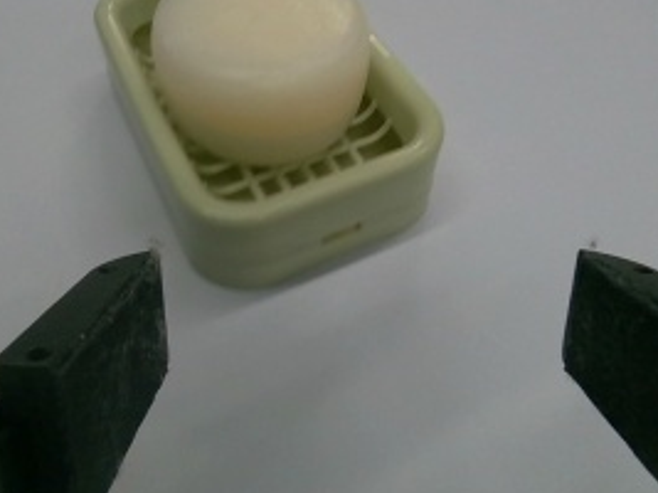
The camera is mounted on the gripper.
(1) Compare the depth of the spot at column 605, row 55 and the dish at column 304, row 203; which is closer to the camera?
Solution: The dish at column 304, row 203.
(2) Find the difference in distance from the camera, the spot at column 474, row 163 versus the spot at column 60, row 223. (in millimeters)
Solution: 27 millimetres.
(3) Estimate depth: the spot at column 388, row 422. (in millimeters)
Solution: 144 millimetres.
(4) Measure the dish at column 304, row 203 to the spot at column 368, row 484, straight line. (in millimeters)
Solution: 74 millimetres.
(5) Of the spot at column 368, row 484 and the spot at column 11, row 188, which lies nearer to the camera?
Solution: The spot at column 368, row 484.
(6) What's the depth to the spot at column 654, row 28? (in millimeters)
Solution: 257 millimetres.
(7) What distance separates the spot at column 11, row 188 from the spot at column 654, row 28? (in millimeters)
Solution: 285 millimetres.
